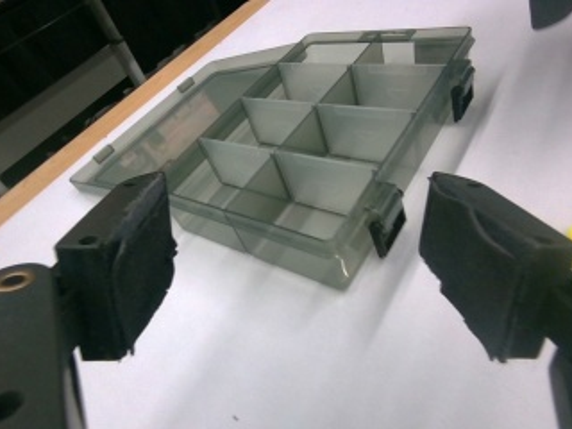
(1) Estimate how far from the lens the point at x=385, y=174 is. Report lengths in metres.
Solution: roughly 0.192 metres
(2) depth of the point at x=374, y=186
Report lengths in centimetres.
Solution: roughly 18.3 centimetres
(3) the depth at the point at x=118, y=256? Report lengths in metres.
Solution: roughly 0.076 metres
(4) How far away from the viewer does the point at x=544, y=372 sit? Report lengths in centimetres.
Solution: roughly 14.9 centimetres
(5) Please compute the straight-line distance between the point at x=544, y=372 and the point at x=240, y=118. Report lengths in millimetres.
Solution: roughly 227 millimetres
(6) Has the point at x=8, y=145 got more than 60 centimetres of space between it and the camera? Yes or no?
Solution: yes
